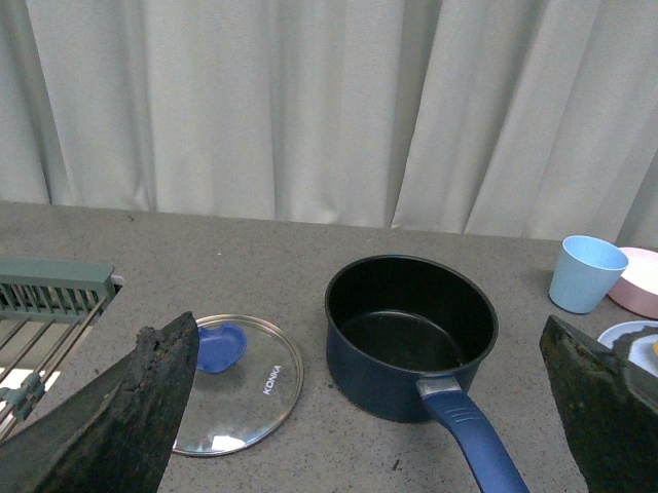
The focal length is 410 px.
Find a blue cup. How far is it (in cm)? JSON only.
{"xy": [590, 266], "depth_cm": 50.0}
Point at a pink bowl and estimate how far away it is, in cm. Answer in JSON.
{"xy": [633, 292], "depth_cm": 53.7}
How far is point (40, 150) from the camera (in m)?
0.676
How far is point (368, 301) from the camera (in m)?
0.500
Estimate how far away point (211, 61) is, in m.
0.564
